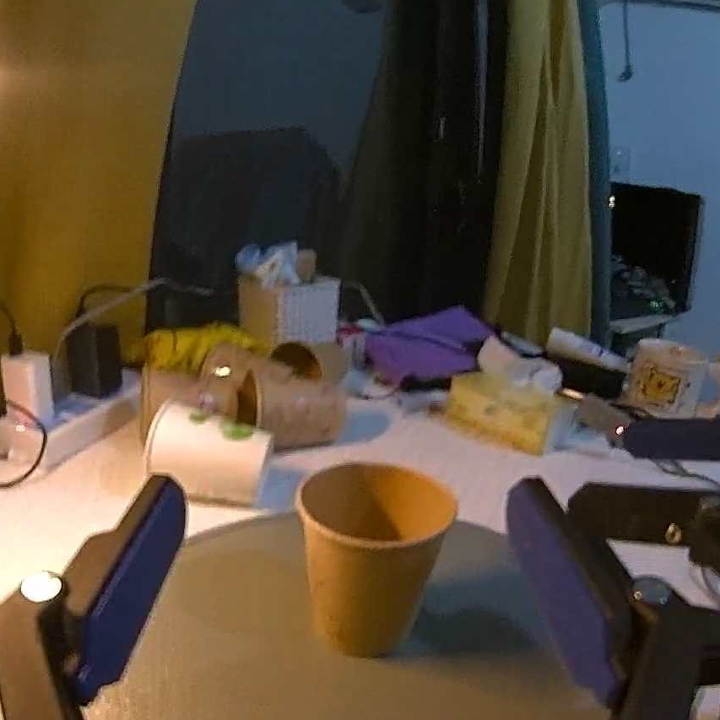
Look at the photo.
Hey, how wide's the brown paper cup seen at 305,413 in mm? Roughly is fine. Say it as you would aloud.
sixty-three millimetres
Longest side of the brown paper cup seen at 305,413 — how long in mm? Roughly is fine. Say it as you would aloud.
ninety-four millimetres
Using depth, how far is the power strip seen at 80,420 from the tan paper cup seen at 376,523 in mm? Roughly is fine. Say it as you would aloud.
two hundred ninety millimetres
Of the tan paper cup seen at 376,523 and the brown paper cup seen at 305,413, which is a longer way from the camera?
the brown paper cup
